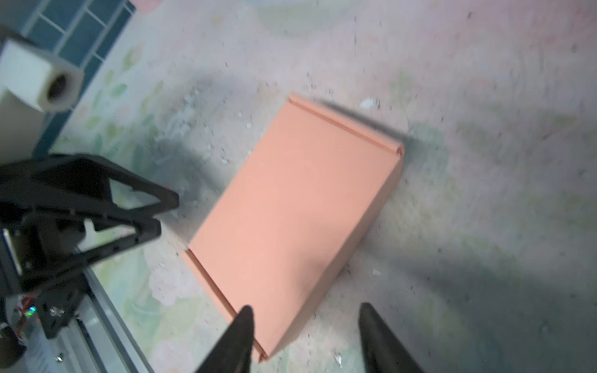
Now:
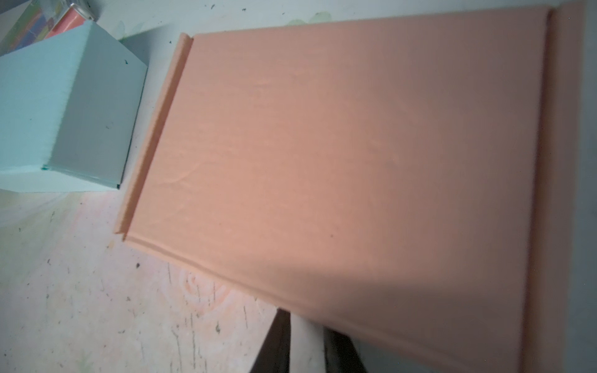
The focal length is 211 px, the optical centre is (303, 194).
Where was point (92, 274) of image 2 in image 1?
[414, 24]
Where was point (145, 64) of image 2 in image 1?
out of view
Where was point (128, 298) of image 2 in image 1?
[460, 38]
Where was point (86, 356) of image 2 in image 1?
[407, 73]
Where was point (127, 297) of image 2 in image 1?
[460, 37]
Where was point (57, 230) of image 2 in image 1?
out of view
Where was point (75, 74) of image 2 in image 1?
out of view
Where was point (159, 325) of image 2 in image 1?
[500, 53]
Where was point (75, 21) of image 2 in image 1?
out of view
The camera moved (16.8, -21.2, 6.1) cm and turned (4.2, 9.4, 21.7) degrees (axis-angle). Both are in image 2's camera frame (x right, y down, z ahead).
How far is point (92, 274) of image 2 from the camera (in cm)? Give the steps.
In image 1: (414, 24)
Lens distortion: small, but non-square pixels can throw off triangulation
Depth by eye ~ 15.7 cm
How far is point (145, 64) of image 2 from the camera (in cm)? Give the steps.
In image 1: out of view, so can't triangulate
Depth by eye ~ 18.8 cm
